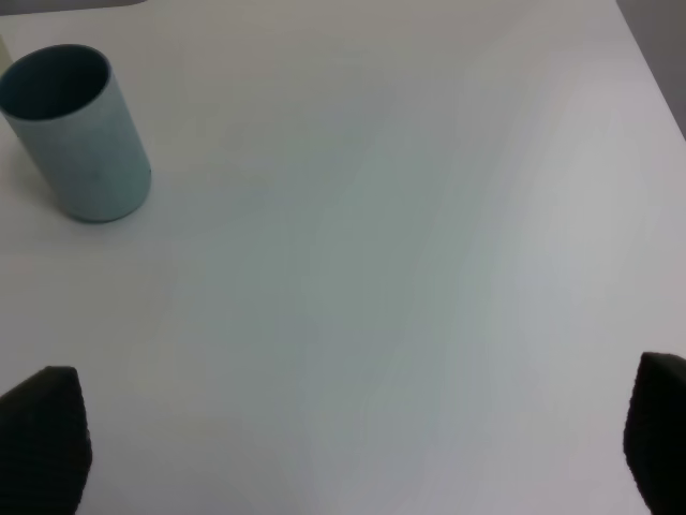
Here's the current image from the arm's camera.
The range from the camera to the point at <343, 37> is 0.554 m.
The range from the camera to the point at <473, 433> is 0.344 m.
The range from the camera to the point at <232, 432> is 0.350 m.
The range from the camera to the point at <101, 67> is 0.401 m.
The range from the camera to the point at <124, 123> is 0.406 m.
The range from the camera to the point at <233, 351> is 0.379 m.
